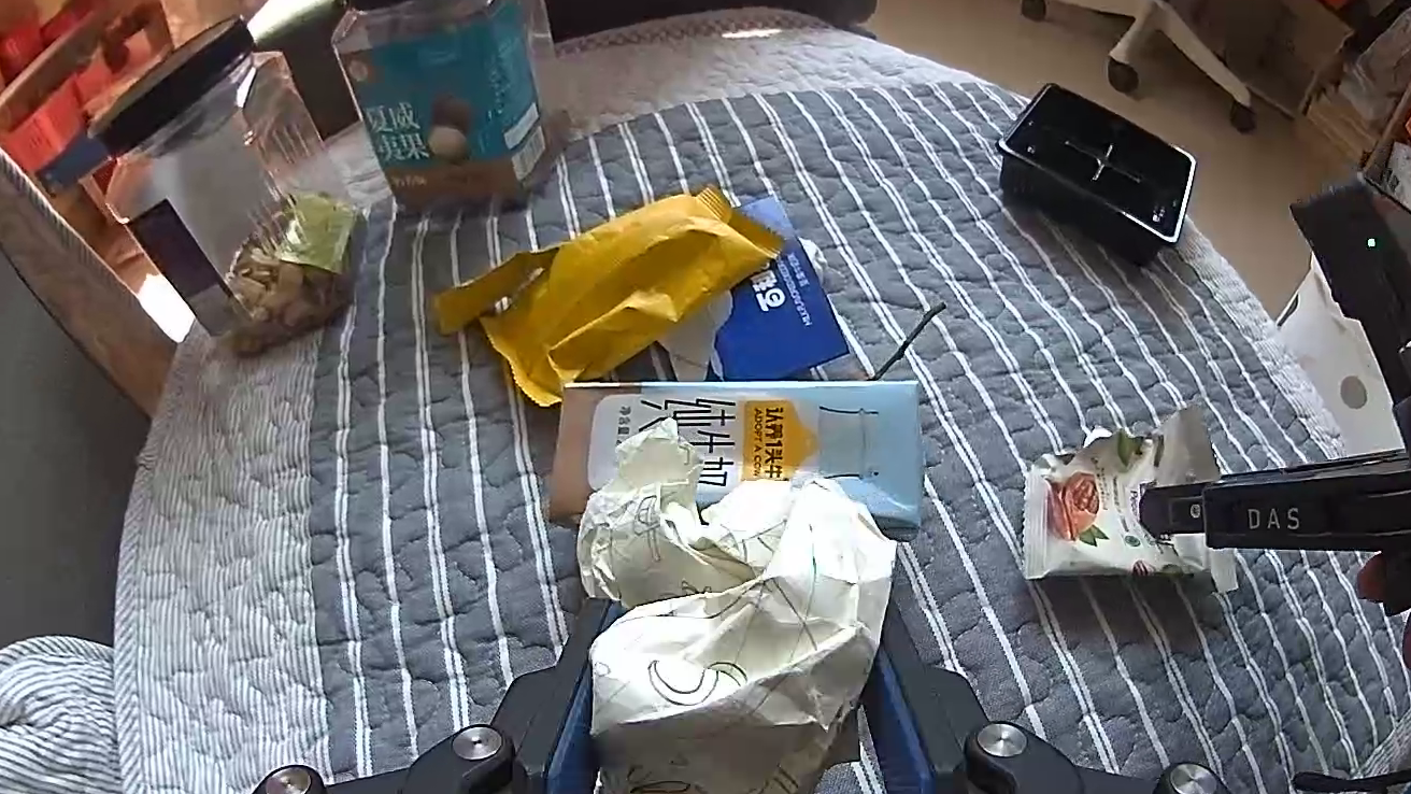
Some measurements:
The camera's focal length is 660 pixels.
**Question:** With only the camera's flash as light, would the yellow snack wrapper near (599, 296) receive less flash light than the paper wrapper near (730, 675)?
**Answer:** Yes

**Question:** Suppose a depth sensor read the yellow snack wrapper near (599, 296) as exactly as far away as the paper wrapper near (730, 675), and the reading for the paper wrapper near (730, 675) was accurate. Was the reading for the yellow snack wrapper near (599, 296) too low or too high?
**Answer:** Too low

